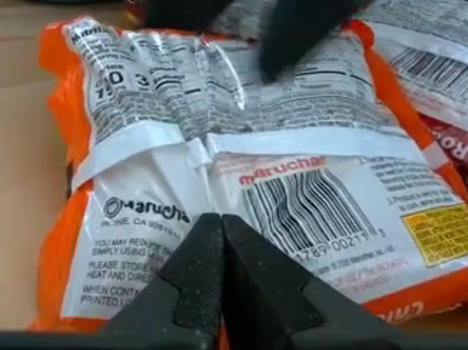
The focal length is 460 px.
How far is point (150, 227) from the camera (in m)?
0.120
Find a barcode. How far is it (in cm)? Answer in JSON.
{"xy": [304, 207], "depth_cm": 13.2}
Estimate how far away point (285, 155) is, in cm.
13.8
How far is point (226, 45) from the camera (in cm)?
16.5
